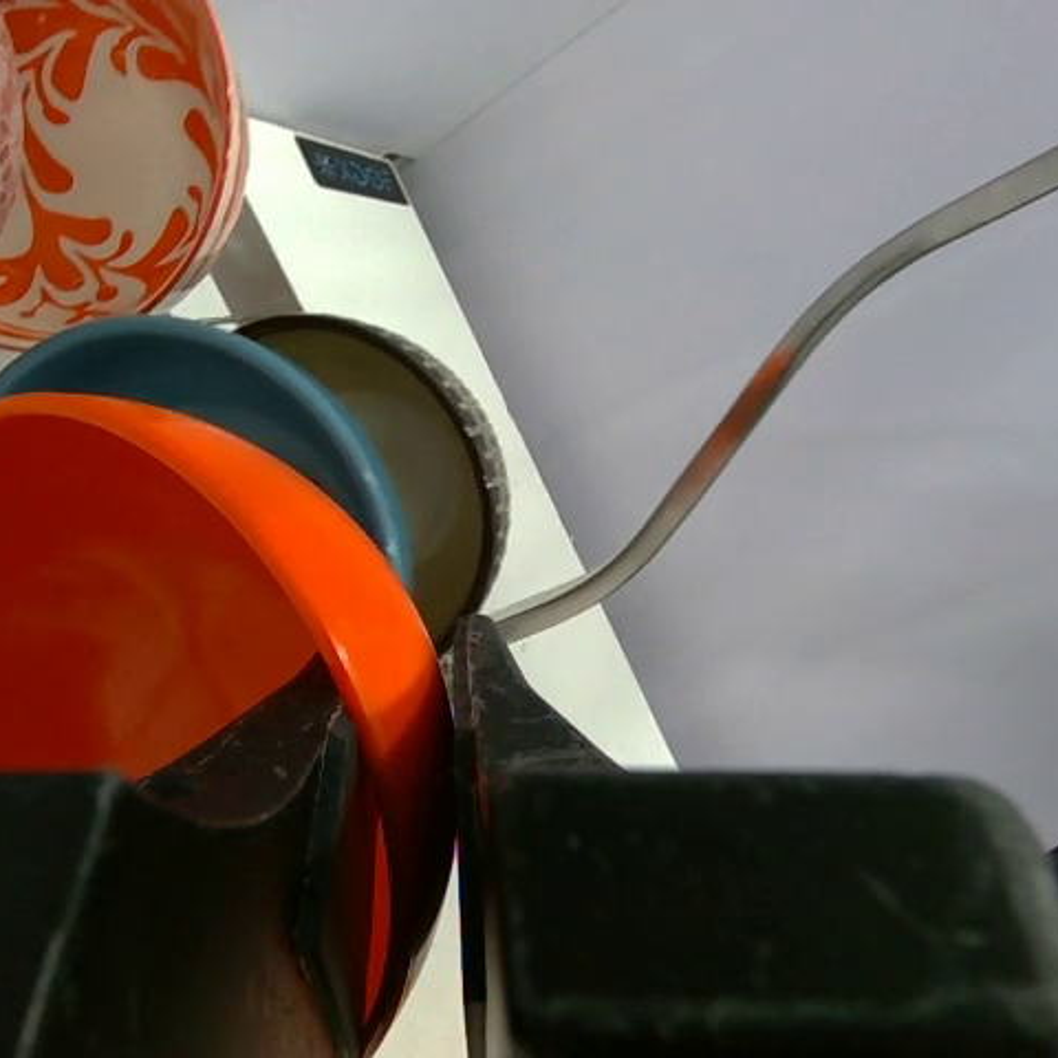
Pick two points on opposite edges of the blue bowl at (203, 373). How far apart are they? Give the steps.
True size: about 8.6 cm
Opposite edges: (40, 341), (394, 489)
Size in the image = sqrt((394 - 40)^2 + (489 - 341)^2) = 384 px
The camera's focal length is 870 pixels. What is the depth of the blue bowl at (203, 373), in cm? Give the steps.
Distance = focal length * true size / size in the image = 870 * 8.6 / 384 = 19.5 cm
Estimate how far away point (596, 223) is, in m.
0.601
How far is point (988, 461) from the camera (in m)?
0.532
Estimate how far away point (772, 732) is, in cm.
62.3
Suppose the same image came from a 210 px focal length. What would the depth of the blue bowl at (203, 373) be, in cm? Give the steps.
Distance = focal length * true size / size in the image = 210 * 8.6 / 384 = 4.7 cm
